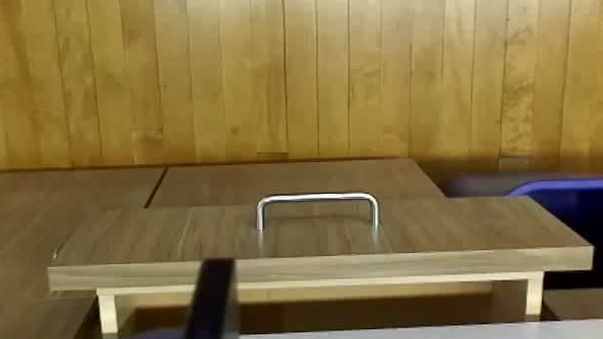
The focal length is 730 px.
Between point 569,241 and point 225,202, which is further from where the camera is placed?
point 225,202

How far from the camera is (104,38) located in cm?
129.7

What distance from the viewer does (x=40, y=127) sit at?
1.322m

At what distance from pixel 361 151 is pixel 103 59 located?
1.632ft

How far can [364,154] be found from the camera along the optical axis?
4.482ft

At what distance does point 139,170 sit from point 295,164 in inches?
10.66

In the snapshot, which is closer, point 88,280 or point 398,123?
point 88,280

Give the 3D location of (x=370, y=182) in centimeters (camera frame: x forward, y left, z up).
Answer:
(112.4, -10.6, -2.1)

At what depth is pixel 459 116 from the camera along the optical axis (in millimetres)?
1361

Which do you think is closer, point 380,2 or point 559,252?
point 559,252

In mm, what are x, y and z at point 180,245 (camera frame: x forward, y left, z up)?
(587, 99, -62)

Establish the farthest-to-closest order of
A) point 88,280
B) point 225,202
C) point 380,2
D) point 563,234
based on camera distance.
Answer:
point 380,2 > point 225,202 > point 563,234 > point 88,280

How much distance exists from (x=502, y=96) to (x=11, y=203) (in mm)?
873

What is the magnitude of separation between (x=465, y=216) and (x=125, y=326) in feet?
1.039

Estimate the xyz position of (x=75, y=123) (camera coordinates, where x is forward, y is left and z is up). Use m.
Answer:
(1.324, 0.412, 0.084)

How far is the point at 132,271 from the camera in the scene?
1.799ft

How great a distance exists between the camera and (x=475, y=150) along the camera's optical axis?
1.379m

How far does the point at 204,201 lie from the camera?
1.052 meters

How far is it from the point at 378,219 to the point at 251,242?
0.122 metres

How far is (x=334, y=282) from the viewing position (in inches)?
22.55

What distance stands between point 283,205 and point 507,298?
223 millimetres

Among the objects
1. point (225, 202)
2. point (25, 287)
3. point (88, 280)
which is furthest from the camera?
point (225, 202)

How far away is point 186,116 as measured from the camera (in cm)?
133.2
